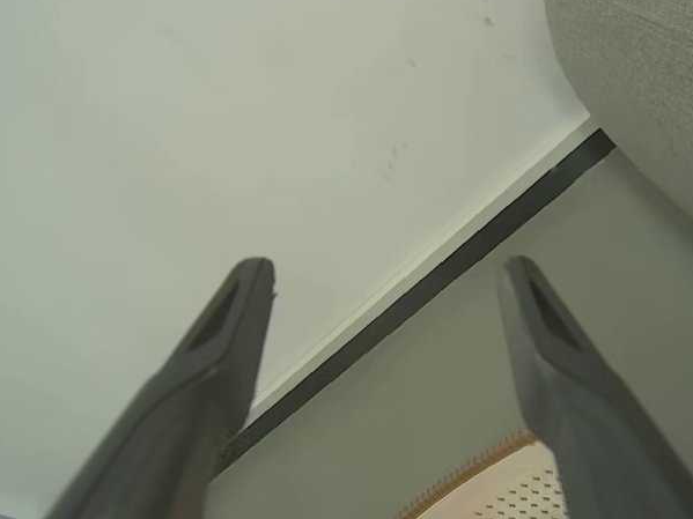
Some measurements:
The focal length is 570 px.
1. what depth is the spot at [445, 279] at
about 793 mm
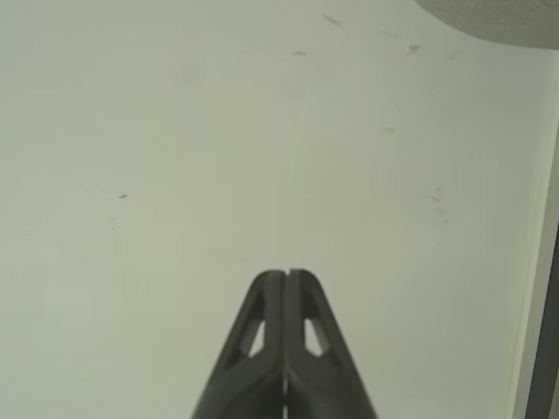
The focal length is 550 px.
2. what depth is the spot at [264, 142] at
about 631 mm
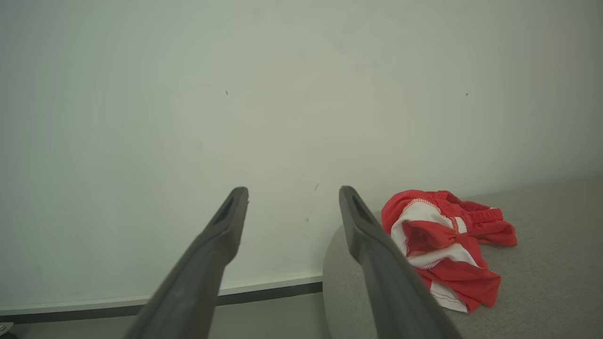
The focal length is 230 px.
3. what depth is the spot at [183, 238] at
about 583 mm
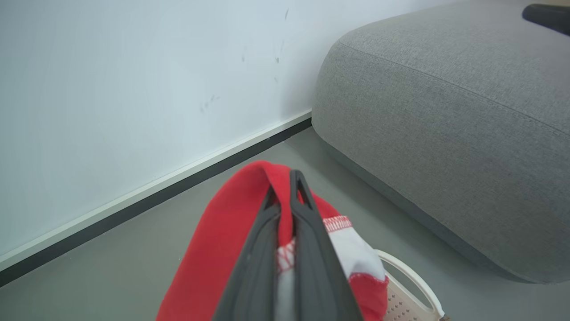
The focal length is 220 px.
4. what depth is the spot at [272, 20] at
about 450 mm
